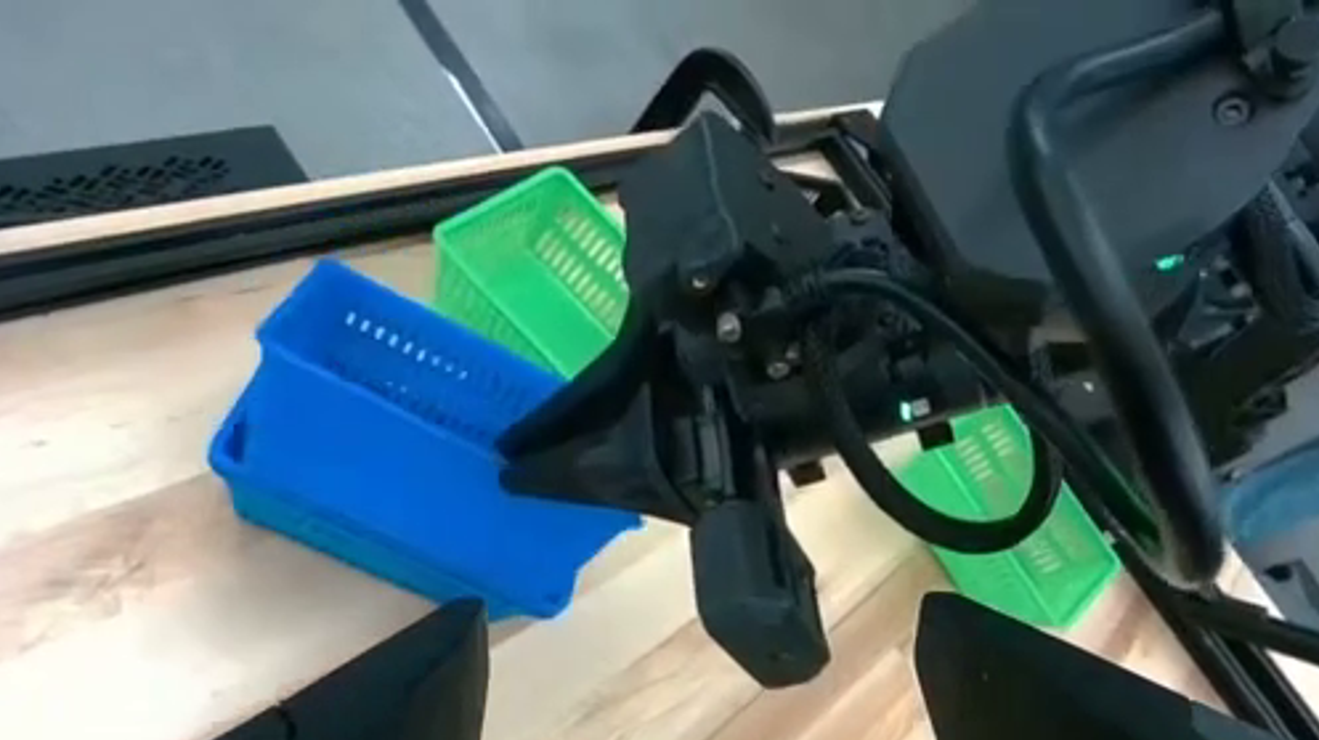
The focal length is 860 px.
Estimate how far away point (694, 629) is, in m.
0.478
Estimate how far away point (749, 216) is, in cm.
20.6
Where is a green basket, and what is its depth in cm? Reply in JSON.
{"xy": [529, 290], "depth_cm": 52.7}
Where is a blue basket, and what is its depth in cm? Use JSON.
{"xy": [354, 454], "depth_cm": 32.6}
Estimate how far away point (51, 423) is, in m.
0.357
